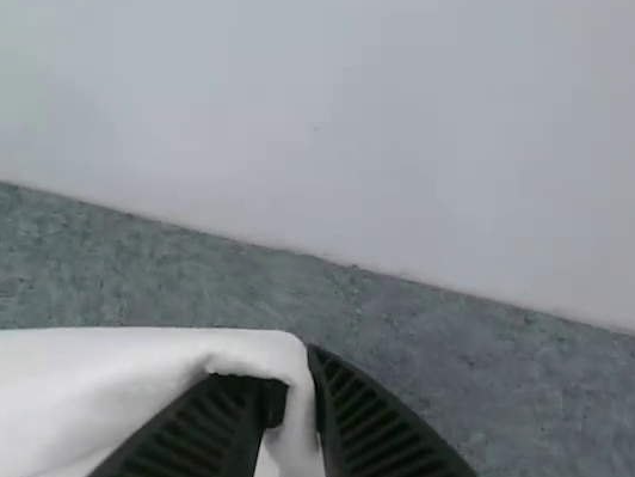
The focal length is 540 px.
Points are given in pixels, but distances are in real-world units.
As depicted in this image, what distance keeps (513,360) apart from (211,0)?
13.47 inches

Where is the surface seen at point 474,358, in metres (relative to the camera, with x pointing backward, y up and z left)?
(-0.422, -0.095, -0.125)

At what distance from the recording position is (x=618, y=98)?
0.325m

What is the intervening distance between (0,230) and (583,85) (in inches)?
15.41

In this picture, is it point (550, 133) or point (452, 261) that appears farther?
point (452, 261)

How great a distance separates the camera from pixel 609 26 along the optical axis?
0.293m

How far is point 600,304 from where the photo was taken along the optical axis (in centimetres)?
47.1

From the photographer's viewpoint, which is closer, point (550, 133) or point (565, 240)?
point (550, 133)

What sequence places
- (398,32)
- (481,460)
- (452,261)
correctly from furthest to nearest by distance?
(452,261), (481,460), (398,32)

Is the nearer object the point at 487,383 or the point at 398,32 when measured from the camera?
the point at 398,32

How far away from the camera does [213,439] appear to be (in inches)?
3.65

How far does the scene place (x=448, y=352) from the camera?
420 millimetres

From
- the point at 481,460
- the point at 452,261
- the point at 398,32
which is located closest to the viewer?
the point at 398,32

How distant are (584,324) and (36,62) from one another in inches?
18.72

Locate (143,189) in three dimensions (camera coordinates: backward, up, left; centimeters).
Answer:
(-41.4, 3.7, 13.1)

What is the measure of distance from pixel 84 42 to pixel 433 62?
208 millimetres

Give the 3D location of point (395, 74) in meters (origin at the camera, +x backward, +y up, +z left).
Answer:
(-0.327, 0.099, -0.047)

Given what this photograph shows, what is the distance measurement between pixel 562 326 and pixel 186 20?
38.8 centimetres

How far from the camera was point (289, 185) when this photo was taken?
40.2 centimetres

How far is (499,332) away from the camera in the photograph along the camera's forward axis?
44.7 cm

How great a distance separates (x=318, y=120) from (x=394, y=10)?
0.280ft

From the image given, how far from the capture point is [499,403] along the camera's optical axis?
0.401m

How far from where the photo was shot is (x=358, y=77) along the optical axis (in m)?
0.331
